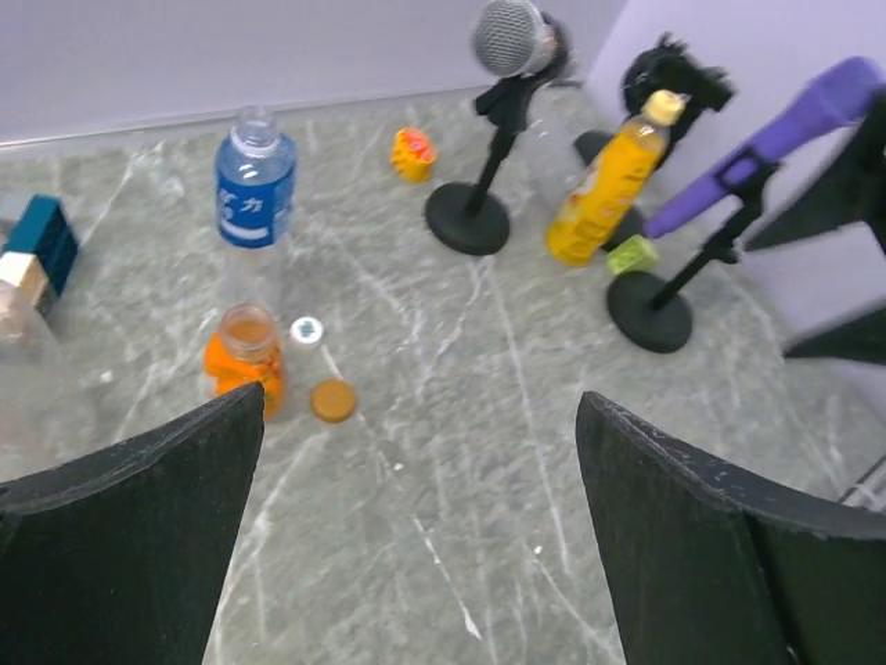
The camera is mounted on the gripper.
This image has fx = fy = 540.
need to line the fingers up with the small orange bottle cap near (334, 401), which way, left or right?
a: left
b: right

a: left

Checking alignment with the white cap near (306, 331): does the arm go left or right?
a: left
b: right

a: left

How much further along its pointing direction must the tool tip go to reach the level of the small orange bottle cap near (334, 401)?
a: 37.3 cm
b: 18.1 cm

b: 18.1 cm

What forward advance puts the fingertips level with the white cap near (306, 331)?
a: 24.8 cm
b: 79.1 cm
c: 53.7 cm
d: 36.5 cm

a: 24.8 cm

